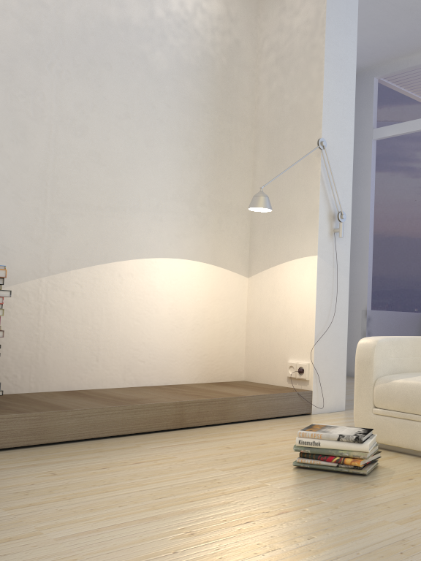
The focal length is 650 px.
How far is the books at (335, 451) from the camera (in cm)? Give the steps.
Edge pixels: (294, 451), (378, 450)
Physical size ≈ 37.4 cm
Apparent size = √((378 − 294)² + (451 − 450)²) = 84 px
Depth = focal length × physical size ÷ apparent size = 650 × 37.4 ÷ 84 = 289.4 cm
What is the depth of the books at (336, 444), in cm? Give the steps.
Edge pixels: (295, 444), (376, 442)
Physical size ≈ 35.9 cm
Apparent size = √((376 − 295)² + (444 − 442)²) = 81 px
Depth = focal length × physical size ÷ apparent size = 650 × 35.9 ÷ 81 = 288.1 cm
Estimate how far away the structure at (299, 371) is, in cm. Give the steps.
Edge pixels: (287, 370), (310, 370)
Physical size ≈ 15.3 cm
Apparent size = 310 − 287 = 23 px
Depth = focal length × physical size ÷ apparent size = 650 × 15.3 ÷ 23 = 432.4 cm
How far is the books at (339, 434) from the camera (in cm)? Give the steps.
Edge pixels: (299, 430), (371, 436)
Physical size ≈ 31.9 cm
Apparent size = √((371 − 299)² + (436 − 430)²) = 72 px
Depth = focal length × physical size ÷ apparent size = 650 × 31.9 ÷ 72 = 288.0 cm
